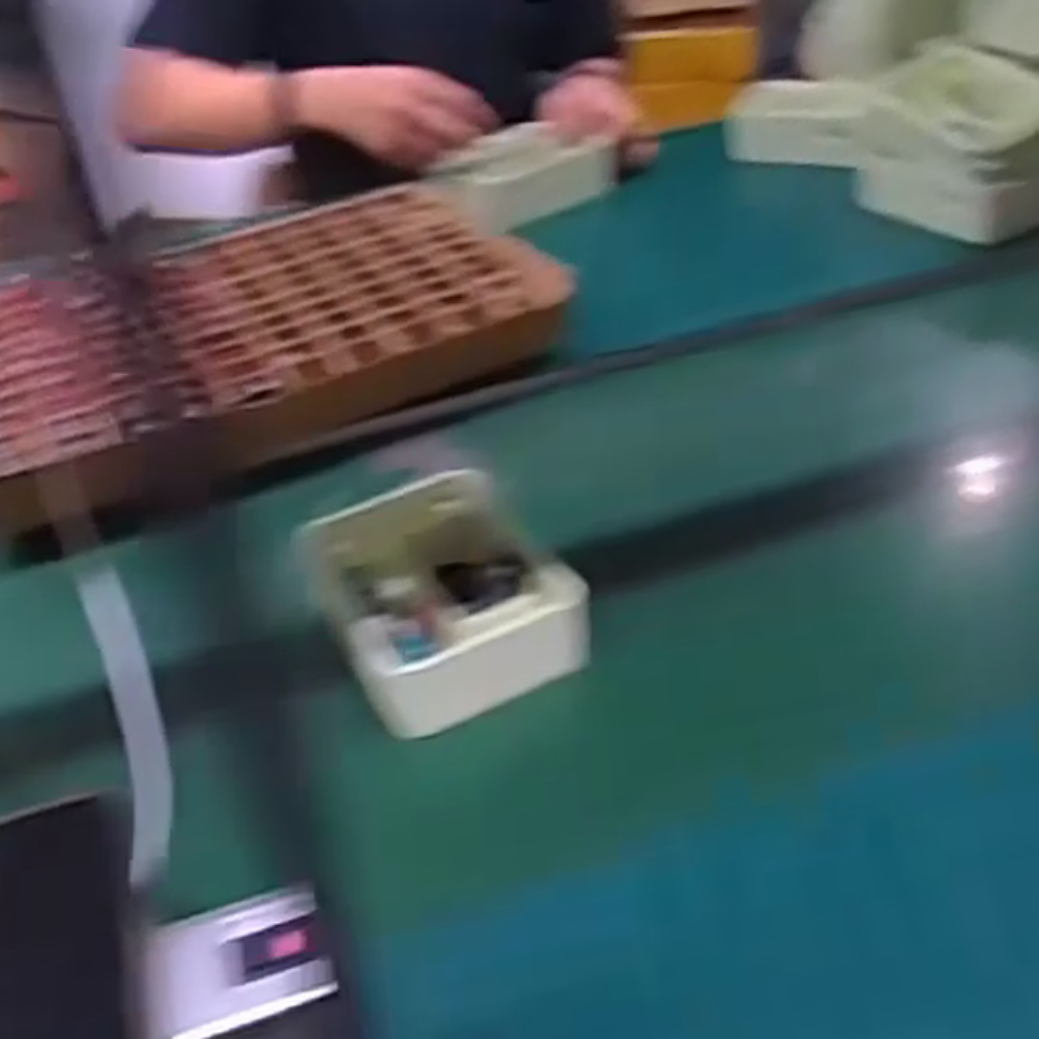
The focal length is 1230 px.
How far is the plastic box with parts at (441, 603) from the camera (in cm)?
65.3
